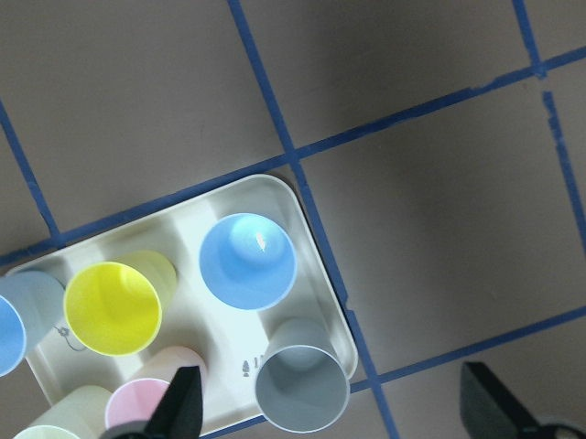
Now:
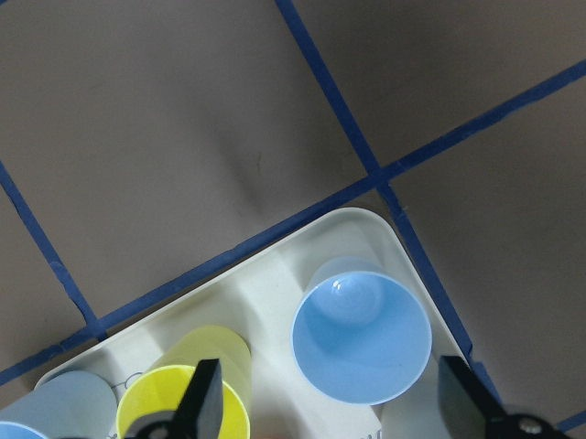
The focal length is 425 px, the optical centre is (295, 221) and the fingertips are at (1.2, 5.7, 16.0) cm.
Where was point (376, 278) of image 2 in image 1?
[278, 231]
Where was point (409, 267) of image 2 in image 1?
[305, 228]
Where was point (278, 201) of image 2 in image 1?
[213, 162]
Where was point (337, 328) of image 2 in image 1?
[242, 262]
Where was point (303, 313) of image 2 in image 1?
[217, 246]
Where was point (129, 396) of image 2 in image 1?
[74, 284]
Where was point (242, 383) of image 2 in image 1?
[164, 293]
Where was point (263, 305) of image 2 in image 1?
[191, 240]
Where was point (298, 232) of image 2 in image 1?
[223, 187]
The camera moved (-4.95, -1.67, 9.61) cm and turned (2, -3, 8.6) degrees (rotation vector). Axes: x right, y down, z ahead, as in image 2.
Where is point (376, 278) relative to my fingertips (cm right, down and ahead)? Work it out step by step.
Same point in image 1: (278, 231)
Lens distortion: small
Without the rotation = (278, 231) rotated by (-2, 3, -8.6) degrees = (303, 247)
Parallax in x = 303 - 376 = -73 px
Pixels from centre = 303 - 295 = 8 px
Depth = (focal length · move right - pixels from centre · move ahead) / parallax = (425 · (-4.95) - 8 · 9.61) / (-73) = (-2103.75 - 76.88) / (-73) = -2180.63 / (-73) = 29.9 cm
Right of the camera = (x - centre x) · depth / focal length = (376 - 295) · 29.9 / 425 = 5.7 cm
Down from the camera = (y - centre y) · depth / focal length = (278 - 221) · 29.9 / 425 = 4.0 cm
From the fingertips = (right, down, depth) - fingertips = (5.7, 4.0, 29.9) - (1.2, 5.7, 16.0) = (4.5, -1.7, 13.9) cm
Between the fingers? no
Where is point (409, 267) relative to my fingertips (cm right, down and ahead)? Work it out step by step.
Same point in image 1: (305, 228)
Lens distortion: small
Without the rotation = (305, 228) rotated by (-2, 3, -8.6) degrees = (329, 240)
Parallax in x = 329 - 409 = -80 px
Pixels from centre = 329 - 295 = 34 px
Depth = (focal length · move right - pixels from centre · move ahead) / parallax = (425 · (-4.95) - 34 · 9.61) / (-80) = (-2103.75 - 326.74) / (-80) = -2430.49 / (-80) = 30.4 cm
Right of the camera = (x - centre x) · depth / focal length = (409 - 295) · 30.4 / 425 = 8.2 cm
Down from the camera = (y - centre y) · depth / focal length = (267 - 221) · 30.4 / 425 = 3.3 cm
From the fingertips = (right, down, depth) - fingertips = (8.2, 3.3, 30.4) - (1.2, 5.7, 16.0) = (7.0, -2.4, 14.4) cm
Between the fingers? no
